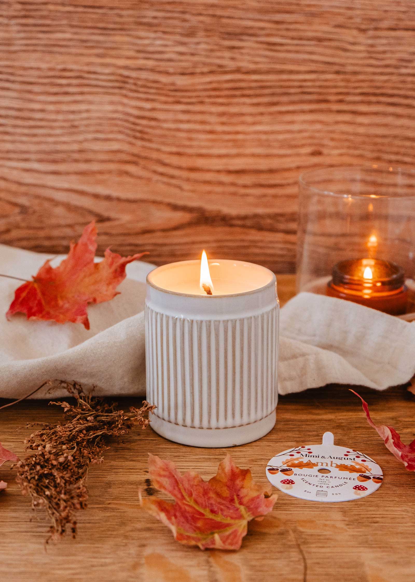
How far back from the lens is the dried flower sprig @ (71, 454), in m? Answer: 0.47 m.
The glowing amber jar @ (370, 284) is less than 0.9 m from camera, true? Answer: Yep.
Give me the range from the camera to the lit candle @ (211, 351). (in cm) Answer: 50 cm.
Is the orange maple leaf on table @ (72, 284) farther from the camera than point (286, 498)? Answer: Yep.
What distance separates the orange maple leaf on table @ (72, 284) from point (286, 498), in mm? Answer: 229 mm.
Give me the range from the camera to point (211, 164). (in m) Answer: 0.75 m.
